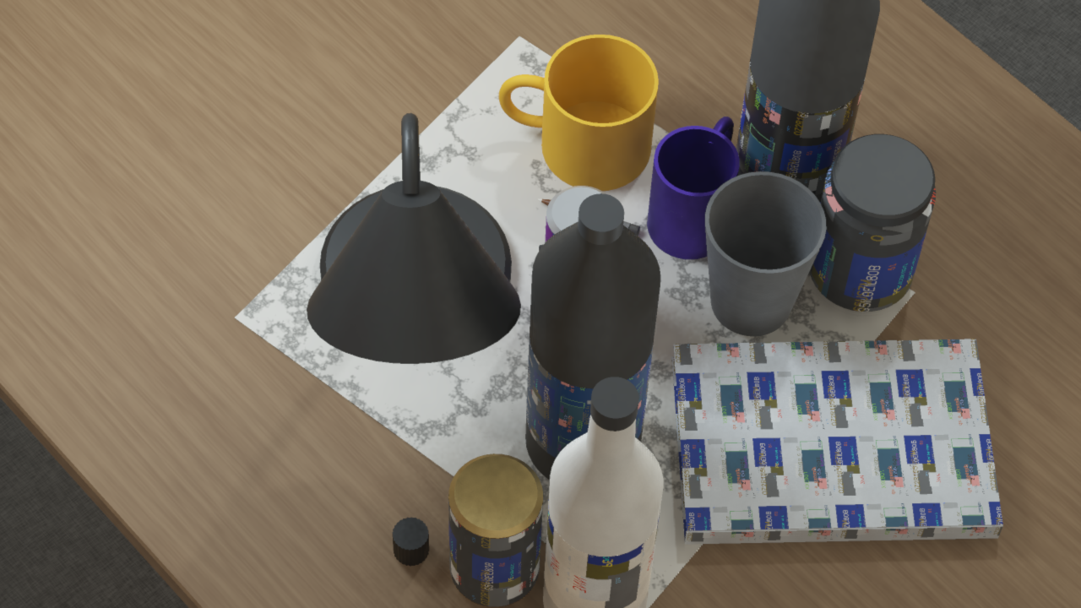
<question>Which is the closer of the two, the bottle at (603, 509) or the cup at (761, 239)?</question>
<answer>the bottle</answer>
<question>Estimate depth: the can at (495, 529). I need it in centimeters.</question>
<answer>around 173 centimeters</answer>
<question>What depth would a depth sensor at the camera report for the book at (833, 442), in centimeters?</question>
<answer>around 188 centimeters</answer>
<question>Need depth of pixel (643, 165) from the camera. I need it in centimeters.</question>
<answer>around 202 centimeters</answer>
